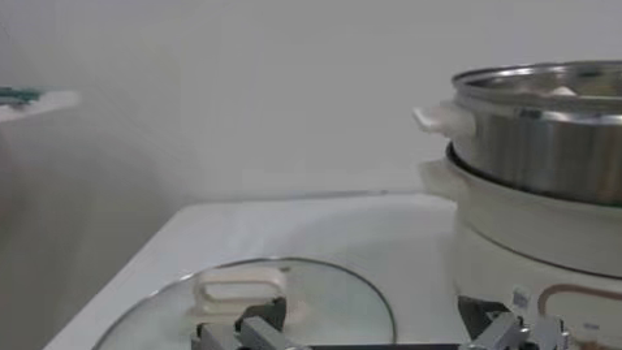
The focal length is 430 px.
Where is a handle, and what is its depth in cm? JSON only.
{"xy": [444, 120], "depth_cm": 36.4}
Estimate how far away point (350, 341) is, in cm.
39.7
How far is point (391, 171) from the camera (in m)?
0.729
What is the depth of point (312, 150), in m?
0.716
